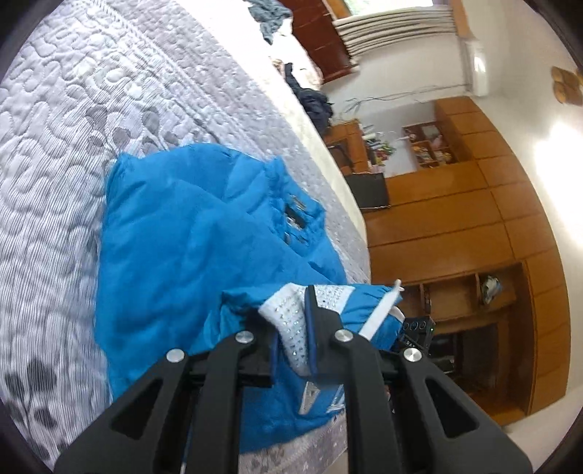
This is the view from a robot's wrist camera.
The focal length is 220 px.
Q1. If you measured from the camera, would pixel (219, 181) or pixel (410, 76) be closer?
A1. pixel (219, 181)

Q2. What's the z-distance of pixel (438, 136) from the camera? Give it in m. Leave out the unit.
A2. 2.41

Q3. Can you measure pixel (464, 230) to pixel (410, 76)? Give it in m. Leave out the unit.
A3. 2.09

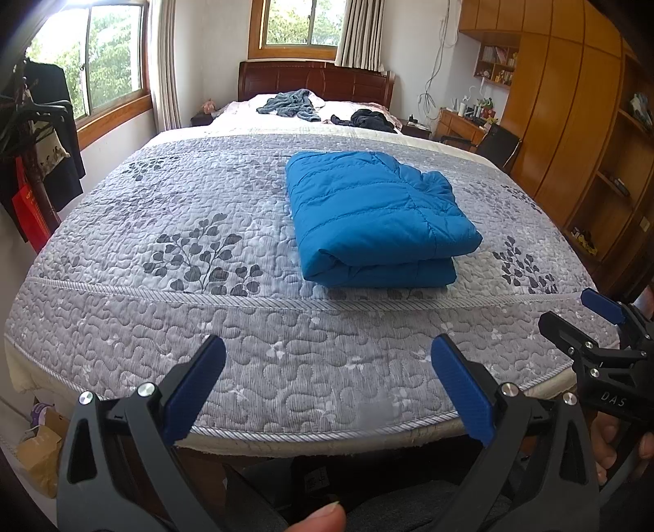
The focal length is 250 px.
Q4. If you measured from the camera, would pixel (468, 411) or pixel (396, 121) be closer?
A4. pixel (468, 411)

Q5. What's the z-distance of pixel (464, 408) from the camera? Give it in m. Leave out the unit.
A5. 0.08

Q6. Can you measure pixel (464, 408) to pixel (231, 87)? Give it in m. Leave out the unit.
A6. 3.41

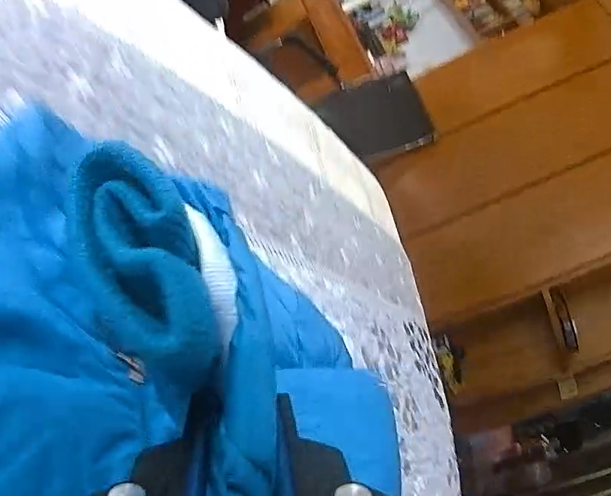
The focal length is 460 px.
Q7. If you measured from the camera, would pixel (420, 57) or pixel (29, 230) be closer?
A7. pixel (29, 230)

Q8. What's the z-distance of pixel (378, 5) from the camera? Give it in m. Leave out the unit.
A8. 2.92

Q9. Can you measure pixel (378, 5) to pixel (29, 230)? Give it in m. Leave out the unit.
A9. 3.28

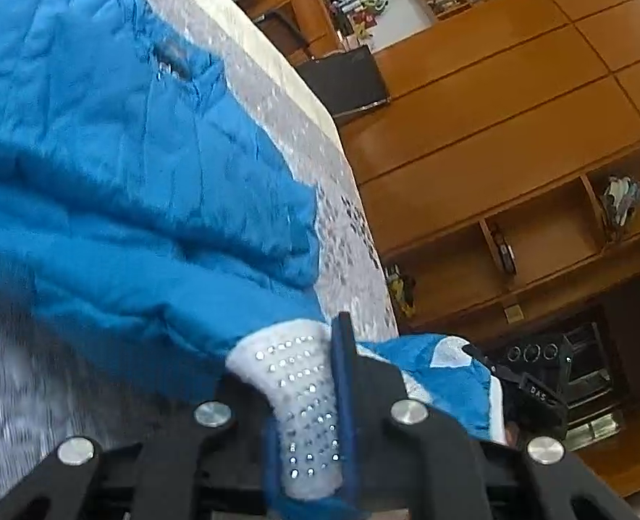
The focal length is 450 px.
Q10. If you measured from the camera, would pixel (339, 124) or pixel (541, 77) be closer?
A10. pixel (541, 77)

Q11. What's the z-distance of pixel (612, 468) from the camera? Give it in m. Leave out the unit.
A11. 1.39

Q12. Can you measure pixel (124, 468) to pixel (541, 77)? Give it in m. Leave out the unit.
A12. 2.19

